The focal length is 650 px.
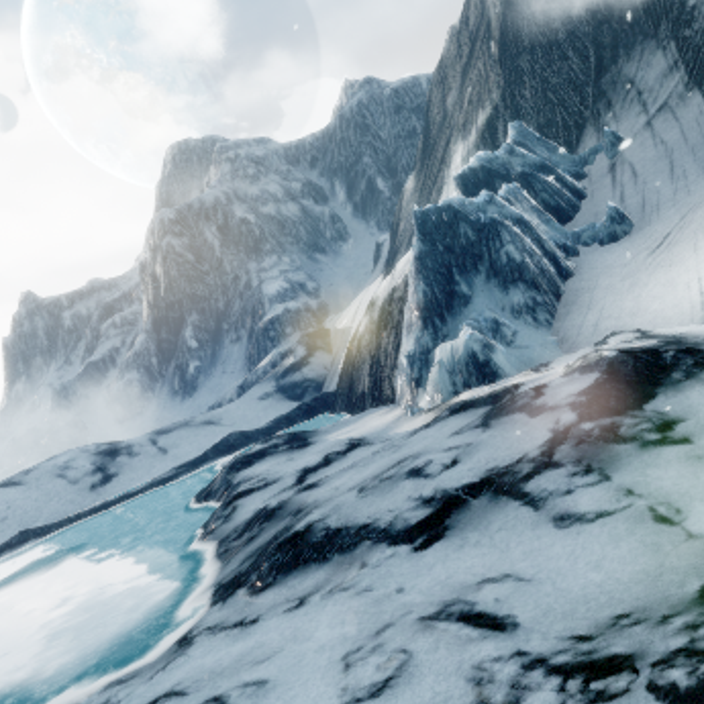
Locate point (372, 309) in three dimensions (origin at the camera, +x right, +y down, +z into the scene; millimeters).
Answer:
(1198, -2208, 33809)

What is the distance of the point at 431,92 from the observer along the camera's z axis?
48.7 meters

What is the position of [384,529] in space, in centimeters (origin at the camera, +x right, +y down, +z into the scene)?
(58, 294, 1079)

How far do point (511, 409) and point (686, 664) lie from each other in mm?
9178

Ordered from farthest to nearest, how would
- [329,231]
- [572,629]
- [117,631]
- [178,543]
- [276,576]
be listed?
[329,231] > [178,543] > [117,631] > [276,576] > [572,629]

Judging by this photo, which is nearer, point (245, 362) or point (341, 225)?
point (245, 362)

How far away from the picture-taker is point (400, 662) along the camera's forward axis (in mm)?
6689

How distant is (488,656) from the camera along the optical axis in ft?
19.9

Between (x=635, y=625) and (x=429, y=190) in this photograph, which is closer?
(x=635, y=625)

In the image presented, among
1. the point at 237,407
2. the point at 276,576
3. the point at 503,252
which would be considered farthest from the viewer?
the point at 237,407

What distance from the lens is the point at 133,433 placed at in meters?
64.2

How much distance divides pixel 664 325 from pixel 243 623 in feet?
51.5

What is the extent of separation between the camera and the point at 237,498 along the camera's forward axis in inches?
759

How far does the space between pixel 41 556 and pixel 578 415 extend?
2276 centimetres

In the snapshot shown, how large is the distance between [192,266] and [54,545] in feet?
146

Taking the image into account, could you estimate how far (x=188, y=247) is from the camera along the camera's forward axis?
232 feet

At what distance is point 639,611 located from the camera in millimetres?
5766

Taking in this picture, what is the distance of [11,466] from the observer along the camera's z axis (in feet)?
221

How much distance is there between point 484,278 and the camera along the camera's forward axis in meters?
25.9

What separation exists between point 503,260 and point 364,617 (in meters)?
19.5

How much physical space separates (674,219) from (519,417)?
15803 millimetres

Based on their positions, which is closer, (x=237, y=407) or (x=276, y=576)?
(x=276, y=576)

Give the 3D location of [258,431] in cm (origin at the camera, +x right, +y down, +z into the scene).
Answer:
(-491, 434, 3647)
